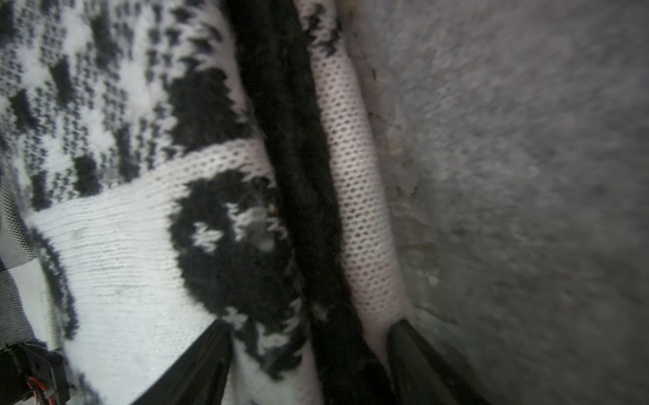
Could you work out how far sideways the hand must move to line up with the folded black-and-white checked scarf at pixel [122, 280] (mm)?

Left 103 mm

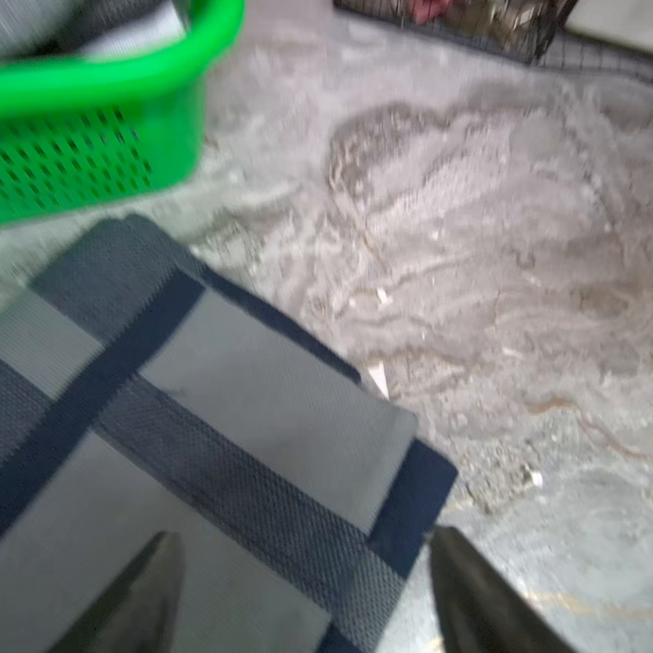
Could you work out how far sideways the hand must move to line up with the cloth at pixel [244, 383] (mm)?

Left 33 mm

